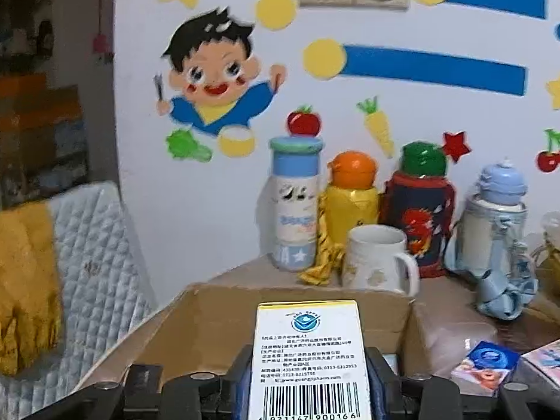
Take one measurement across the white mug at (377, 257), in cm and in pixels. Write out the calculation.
Physical size ≈ 9.5 cm
Edges: (346, 253), (416, 263)
Size in the image = √((416 - 346)² + (263 - 253)²) = 71 px
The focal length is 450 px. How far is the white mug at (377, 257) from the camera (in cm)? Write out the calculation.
Depth = focal length × physical size / size in the image = 450 × 9.5 / 71 = 60.2 cm
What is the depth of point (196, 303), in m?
0.421
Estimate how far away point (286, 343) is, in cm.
11.7
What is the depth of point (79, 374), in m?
0.580
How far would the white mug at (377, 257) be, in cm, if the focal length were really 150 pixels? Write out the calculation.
Depth = focal length × physical size / size in the image = 150 × 9.5 / 71 = 20.1 cm
